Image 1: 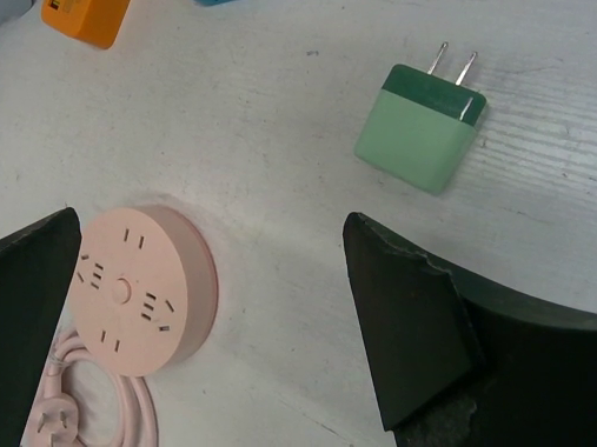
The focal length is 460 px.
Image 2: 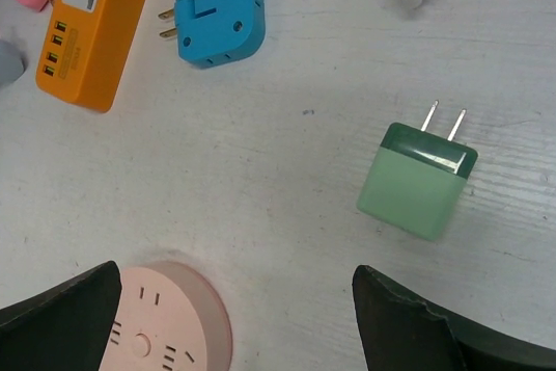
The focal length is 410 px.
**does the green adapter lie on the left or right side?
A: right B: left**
A: right

